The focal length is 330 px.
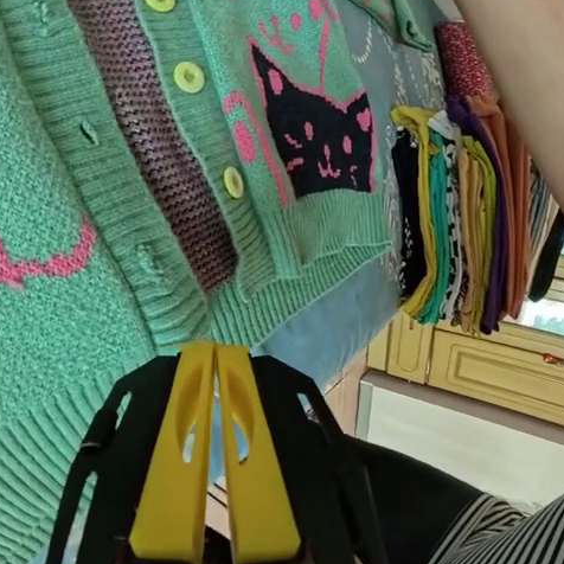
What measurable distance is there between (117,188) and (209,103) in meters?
0.09

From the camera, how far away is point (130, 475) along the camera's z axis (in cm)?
6.3

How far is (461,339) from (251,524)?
1.95 metres

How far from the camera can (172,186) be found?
0.20 meters

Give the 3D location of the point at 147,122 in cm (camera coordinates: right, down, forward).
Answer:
(-7.4, -9.8, 18.0)

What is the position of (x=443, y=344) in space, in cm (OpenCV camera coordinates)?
(92.1, 30.6, 178.2)

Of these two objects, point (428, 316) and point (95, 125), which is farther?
point (428, 316)

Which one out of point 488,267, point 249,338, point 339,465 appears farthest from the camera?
point 488,267

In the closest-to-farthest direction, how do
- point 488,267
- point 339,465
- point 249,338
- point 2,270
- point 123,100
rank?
point 339,465 < point 2,270 < point 123,100 < point 249,338 < point 488,267

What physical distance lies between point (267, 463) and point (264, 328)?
0.21 m

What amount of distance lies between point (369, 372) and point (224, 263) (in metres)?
2.08

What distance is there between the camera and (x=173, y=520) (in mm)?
55

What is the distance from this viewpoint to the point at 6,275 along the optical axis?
12.1 cm

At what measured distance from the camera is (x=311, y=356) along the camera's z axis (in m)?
0.36

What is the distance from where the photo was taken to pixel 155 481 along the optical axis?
0.206ft

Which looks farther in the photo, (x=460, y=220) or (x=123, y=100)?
(x=460, y=220)

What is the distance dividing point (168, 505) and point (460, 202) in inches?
23.19

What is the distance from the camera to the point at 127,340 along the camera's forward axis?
0.565ft

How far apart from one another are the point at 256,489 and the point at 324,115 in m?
0.33

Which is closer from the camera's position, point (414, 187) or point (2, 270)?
point (2, 270)

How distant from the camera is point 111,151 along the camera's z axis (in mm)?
161

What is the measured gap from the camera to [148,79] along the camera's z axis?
0.584 ft

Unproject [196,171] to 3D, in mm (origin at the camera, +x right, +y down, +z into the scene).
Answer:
(-53, -74, 213)
